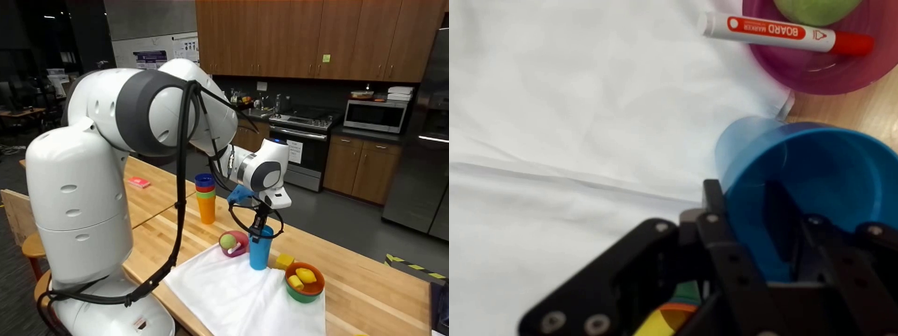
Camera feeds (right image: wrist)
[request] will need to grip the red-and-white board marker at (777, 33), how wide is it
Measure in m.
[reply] 0.015m
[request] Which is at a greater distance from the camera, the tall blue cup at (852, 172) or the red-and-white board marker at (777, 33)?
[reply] the red-and-white board marker
